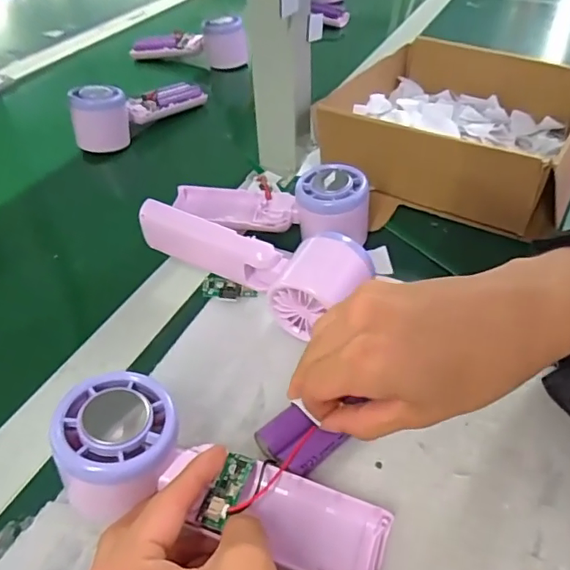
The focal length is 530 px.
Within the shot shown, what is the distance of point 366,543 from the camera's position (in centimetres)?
25.2

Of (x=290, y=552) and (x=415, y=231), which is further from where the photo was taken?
(x=415, y=231)

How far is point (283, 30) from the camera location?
1.413 ft

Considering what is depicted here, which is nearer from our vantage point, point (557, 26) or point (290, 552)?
point (290, 552)

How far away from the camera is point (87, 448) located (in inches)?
9.30

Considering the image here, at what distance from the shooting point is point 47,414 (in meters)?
0.332

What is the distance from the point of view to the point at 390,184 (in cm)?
47.6

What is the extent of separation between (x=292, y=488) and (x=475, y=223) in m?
0.287

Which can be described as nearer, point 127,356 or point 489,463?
point 489,463

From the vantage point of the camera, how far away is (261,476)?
26.8cm

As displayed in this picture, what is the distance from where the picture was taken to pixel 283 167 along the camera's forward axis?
52.2 centimetres

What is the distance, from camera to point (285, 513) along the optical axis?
0.260 metres

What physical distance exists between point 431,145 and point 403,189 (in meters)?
0.052

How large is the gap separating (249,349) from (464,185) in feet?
0.738

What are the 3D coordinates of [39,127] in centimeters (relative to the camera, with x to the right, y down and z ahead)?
(-33.3, -21.3, 74.2)

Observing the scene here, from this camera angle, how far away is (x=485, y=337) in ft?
0.731

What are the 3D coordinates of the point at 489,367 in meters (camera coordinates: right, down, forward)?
(0.089, 0.036, 0.226)

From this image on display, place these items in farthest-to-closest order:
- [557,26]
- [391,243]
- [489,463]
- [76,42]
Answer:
[557,26] > [76,42] > [391,243] > [489,463]

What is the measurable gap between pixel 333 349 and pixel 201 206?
262 mm

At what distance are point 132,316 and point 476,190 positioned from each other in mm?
287

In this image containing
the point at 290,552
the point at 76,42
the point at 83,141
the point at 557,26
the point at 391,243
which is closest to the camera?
the point at 290,552

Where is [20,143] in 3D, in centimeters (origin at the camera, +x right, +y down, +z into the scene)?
(-36.2, -19.4, 74.8)

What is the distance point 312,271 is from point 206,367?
9.3 centimetres
